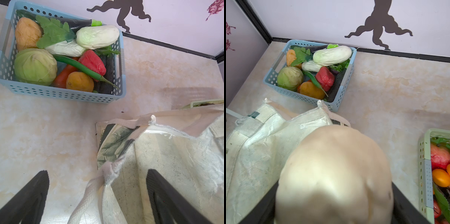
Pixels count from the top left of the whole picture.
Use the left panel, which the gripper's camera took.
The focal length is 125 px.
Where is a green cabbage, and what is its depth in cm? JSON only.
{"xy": [35, 66], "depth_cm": 26.9}
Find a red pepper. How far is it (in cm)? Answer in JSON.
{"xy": [91, 62], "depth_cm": 32.7}
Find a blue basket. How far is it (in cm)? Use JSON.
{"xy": [51, 92], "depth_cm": 30.5}
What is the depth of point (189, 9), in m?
0.47
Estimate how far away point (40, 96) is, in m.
0.33
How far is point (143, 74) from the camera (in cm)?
47.2
